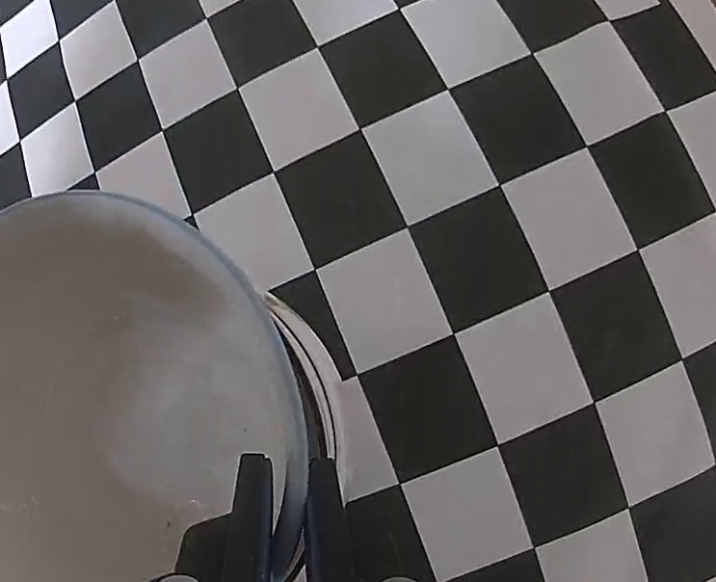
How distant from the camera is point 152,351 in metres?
0.14

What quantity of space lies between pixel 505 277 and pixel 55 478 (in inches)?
6.35

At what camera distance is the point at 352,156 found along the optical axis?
224mm

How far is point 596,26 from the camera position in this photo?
210 millimetres

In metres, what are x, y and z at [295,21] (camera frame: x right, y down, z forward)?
(-0.024, -0.115, 0.235)

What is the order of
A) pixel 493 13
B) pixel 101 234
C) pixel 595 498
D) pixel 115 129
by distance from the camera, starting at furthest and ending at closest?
1. pixel 115 129
2. pixel 493 13
3. pixel 595 498
4. pixel 101 234

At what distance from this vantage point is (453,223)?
0.702 feet

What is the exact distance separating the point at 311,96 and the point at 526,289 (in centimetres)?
11.2

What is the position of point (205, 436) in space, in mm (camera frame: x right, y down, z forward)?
(-38, 36, 142)

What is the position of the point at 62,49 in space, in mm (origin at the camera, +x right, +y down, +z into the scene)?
(-147, -127, 260)

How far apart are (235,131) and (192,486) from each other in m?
0.15

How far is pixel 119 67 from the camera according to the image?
0.25 meters

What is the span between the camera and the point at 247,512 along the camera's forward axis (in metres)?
0.10

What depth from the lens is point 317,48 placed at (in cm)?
23.2

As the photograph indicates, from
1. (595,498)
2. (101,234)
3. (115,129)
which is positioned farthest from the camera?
(115,129)

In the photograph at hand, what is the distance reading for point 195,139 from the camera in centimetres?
23.8

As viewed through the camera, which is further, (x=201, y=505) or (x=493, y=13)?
(x=493, y=13)

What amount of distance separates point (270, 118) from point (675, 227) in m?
0.16

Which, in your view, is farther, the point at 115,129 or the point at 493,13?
the point at 115,129

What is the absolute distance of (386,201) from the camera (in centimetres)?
22.0

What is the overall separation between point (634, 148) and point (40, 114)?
10.59 inches

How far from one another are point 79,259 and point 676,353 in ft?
0.65

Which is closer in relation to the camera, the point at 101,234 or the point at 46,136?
the point at 101,234
